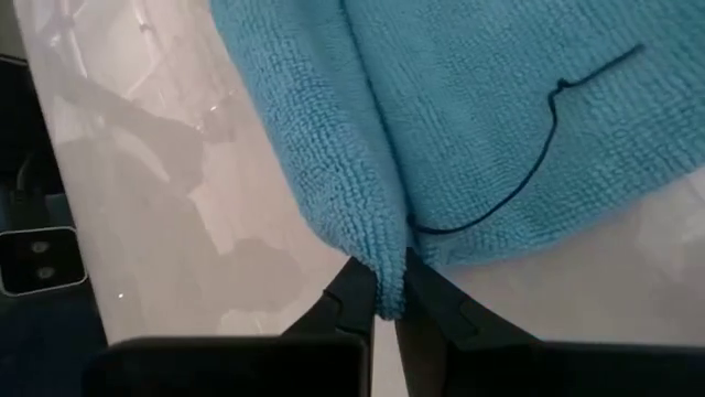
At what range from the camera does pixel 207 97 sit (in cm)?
18.1

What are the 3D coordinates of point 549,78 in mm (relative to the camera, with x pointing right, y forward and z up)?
(60, 108, 37)

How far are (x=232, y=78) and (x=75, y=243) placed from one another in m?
0.18

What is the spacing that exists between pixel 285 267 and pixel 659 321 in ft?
0.43

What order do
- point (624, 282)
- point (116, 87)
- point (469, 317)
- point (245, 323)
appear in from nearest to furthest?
point (469, 317), point (624, 282), point (245, 323), point (116, 87)

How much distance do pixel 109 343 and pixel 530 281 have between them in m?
0.26

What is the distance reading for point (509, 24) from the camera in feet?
0.37

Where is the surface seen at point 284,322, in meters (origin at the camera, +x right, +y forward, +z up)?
(-0.032, 0.159, -0.055)

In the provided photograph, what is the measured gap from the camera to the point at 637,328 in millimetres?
102

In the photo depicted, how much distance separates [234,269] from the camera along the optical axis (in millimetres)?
174

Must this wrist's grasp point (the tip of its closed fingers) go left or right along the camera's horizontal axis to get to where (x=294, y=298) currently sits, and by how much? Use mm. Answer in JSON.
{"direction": "left", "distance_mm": 37}

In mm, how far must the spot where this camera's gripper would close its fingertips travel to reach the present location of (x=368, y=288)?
34

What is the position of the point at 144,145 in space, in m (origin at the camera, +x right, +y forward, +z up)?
(-0.125, 0.210, 0.033)

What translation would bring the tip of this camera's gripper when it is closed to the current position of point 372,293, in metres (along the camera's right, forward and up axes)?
(-0.007, -0.035, -0.001)

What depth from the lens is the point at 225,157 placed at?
6.91 inches

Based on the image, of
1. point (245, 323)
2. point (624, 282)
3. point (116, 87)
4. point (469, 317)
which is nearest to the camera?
point (469, 317)

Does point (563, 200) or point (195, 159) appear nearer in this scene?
point (563, 200)

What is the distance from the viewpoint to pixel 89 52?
0.24m

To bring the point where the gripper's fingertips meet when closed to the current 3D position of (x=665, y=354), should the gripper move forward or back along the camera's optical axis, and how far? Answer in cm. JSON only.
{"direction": "back", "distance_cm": 7.5}

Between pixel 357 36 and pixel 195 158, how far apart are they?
0.11 meters

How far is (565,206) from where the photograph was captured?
106 millimetres

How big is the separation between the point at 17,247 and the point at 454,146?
27.5cm

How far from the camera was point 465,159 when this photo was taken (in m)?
0.12

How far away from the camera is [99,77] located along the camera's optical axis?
0.23m

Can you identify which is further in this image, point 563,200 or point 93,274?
point 93,274

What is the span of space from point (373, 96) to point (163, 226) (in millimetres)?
146

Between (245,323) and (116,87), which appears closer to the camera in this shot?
(245,323)
